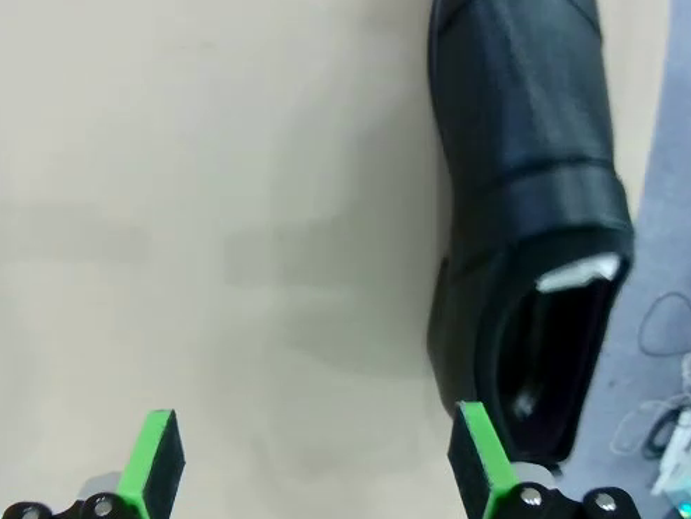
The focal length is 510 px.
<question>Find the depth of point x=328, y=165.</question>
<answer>roughly 0.240m</answer>
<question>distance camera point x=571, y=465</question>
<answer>roughly 1.650m</answer>
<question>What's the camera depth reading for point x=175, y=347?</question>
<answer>roughly 0.267m</answer>
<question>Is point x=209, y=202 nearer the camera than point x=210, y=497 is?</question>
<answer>yep</answer>
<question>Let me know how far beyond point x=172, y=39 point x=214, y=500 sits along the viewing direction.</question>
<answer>roughly 0.109m</answer>
